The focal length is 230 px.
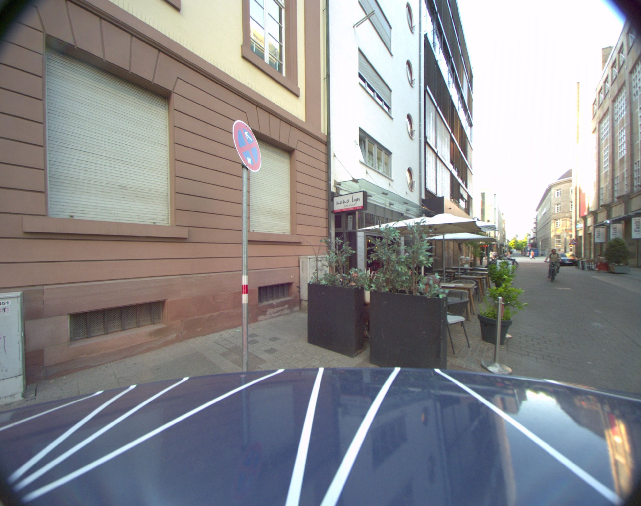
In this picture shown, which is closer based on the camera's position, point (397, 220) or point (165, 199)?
point (165, 199)

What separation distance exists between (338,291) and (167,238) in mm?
2850

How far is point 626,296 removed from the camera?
8.51 meters

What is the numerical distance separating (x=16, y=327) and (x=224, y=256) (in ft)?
8.08

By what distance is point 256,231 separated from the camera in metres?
5.07

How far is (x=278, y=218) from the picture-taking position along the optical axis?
5.54 metres

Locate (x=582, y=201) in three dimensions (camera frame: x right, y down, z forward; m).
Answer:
(37.84, -7.85, 32.66)

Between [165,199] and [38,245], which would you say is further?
[165,199]

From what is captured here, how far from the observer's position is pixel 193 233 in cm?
387

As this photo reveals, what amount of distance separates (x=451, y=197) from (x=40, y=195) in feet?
70.5

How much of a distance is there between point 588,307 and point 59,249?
12.1 meters

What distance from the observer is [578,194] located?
33486 millimetres

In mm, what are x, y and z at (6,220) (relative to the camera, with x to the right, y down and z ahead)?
(-3400, -376, 2429)

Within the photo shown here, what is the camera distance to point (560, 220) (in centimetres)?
5461

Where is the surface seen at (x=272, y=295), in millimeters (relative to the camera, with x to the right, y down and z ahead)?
(-1164, 935, 5294)

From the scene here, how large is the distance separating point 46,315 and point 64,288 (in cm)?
33

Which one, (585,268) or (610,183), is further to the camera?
(610,183)

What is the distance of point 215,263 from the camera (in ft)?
13.6

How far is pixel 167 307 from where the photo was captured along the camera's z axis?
353 cm

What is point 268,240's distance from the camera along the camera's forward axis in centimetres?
498

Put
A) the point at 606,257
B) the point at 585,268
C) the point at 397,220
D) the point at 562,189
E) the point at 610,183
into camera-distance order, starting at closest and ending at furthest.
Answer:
1. the point at 397,220
2. the point at 606,257
3. the point at 585,268
4. the point at 610,183
5. the point at 562,189

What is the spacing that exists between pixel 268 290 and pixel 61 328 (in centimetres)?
299

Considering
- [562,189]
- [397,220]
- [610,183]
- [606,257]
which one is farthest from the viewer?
[562,189]
